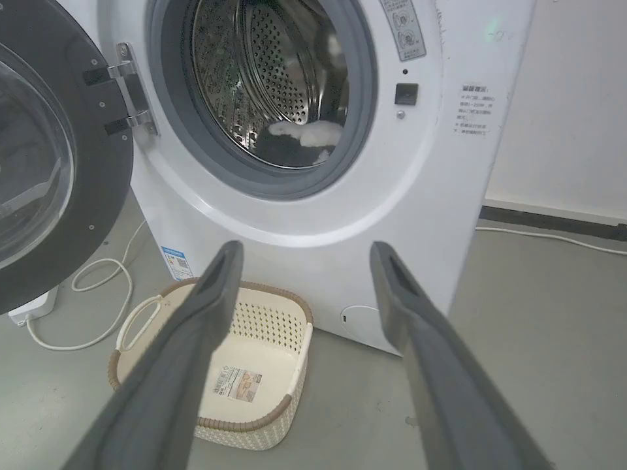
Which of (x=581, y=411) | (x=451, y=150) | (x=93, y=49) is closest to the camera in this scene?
(x=451, y=150)

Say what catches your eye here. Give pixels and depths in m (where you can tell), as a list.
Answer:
- washing machine (305, 215): 0.502 m
- white cable (130, 286)

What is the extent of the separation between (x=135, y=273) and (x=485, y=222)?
3.241 feet

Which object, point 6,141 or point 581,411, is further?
point 581,411

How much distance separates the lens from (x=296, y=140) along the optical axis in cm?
61.0

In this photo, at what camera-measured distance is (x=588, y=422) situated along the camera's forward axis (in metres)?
0.513

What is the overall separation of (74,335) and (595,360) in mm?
1080

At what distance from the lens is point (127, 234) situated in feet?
3.333

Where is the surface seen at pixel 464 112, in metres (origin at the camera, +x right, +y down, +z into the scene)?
(0.146, -0.119, 0.315)

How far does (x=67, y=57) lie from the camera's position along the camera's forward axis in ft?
1.265

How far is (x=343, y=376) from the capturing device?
60.1cm

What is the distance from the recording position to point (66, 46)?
1.252 feet

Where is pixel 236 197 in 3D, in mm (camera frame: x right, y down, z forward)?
(-135, -65, 545)

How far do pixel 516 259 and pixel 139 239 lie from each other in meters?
1.076

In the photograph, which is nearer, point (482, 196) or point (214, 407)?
point (482, 196)

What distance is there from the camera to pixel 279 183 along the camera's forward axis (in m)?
0.490

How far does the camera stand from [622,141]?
27.85 inches

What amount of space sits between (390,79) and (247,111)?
37.0 cm
